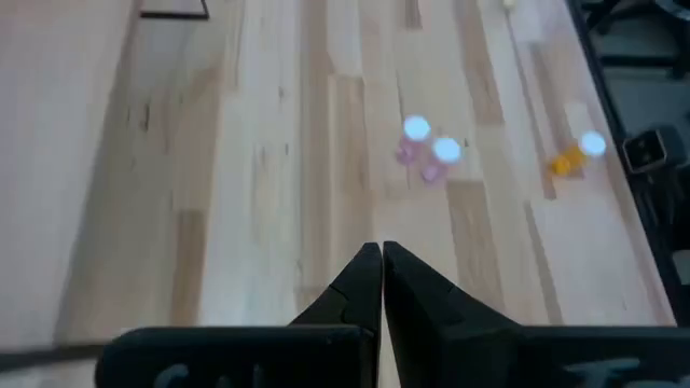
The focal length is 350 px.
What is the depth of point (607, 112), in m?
0.46
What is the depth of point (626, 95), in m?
1.57
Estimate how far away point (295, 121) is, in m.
0.42
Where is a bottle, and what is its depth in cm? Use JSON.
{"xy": [588, 150], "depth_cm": 36.2}
